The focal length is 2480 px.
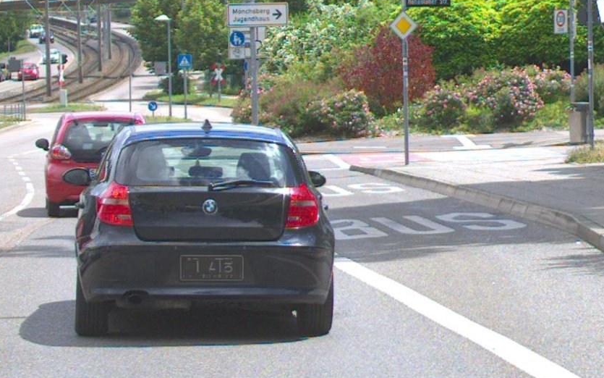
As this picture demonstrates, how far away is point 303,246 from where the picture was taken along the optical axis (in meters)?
15.5

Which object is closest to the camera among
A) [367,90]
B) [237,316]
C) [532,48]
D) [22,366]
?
[22,366]

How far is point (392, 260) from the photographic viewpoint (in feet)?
81.2

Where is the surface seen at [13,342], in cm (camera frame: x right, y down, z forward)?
(-191, 101, 1655)

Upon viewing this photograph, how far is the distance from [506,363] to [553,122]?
50965 millimetres

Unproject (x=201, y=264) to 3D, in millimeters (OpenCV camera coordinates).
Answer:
(-618, 462, 15375)

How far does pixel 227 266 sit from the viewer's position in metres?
15.4

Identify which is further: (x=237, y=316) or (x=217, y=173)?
(x=217, y=173)

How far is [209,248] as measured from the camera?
15431mm

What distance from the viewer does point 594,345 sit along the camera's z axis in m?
15.6

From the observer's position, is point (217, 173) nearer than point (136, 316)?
No

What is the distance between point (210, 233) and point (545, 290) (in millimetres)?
5206

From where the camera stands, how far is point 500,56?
75723 mm

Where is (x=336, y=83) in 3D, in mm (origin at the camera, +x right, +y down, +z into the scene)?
(1011, -3042, 72054)

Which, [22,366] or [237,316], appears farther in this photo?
[237,316]

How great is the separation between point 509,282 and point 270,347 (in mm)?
5440

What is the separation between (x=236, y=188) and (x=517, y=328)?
2.57 m

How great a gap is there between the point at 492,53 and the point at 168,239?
60743 millimetres

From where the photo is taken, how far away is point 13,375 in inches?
570

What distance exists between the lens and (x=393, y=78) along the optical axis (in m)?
67.3

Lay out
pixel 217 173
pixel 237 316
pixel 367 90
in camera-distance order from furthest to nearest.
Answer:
pixel 367 90, pixel 217 173, pixel 237 316

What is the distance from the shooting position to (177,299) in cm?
1544

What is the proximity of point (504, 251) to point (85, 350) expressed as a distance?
990 cm
